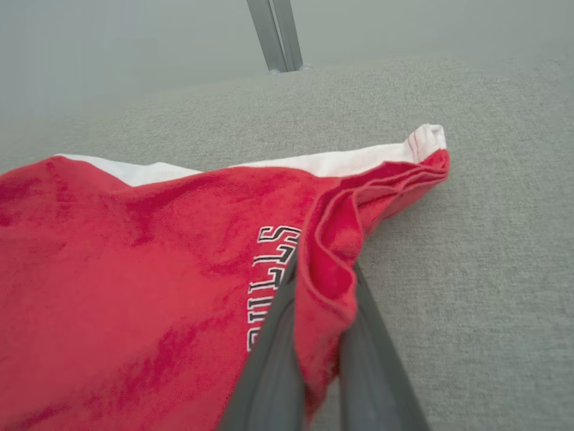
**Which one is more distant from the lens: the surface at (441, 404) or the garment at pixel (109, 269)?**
Looks like the garment at pixel (109, 269).

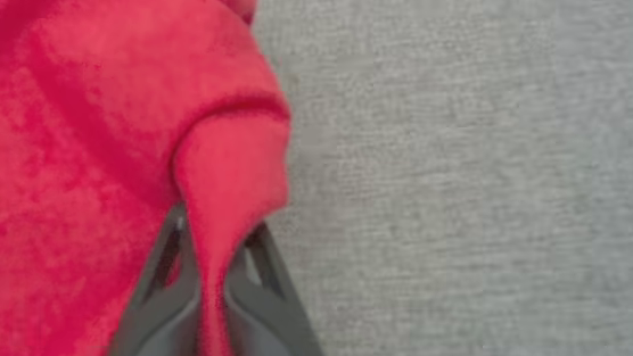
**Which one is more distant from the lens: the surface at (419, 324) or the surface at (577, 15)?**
Looks like the surface at (577, 15).

